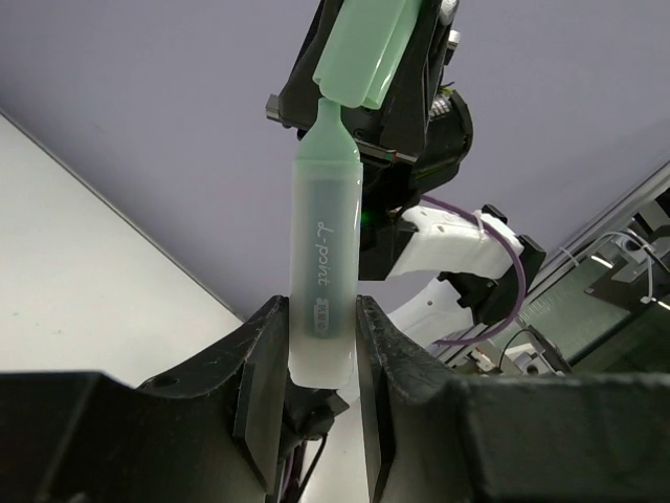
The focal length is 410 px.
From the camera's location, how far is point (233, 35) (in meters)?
0.676

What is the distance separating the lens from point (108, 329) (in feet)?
1.642

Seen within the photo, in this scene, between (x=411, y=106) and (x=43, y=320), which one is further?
(x=43, y=320)

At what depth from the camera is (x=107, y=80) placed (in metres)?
0.696

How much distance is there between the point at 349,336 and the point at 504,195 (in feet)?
2.256

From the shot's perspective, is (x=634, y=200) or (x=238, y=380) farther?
(x=634, y=200)

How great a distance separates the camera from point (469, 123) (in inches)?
12.05

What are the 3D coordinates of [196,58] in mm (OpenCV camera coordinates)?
(-240, -336, 687)

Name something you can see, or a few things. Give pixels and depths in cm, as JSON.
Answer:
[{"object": "pale green highlighter", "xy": [325, 262], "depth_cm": 13.6}]

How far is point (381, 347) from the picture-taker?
0.093 meters

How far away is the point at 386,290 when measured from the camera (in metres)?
0.815

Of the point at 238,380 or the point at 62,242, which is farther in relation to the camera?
the point at 62,242

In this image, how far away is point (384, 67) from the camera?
0.130m

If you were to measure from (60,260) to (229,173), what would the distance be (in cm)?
31.6

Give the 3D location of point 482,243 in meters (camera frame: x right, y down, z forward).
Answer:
(0.150, -0.014, 0.427)

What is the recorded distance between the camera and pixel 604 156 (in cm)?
72.2

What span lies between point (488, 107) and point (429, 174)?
1.527ft

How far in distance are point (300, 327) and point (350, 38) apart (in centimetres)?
9.5
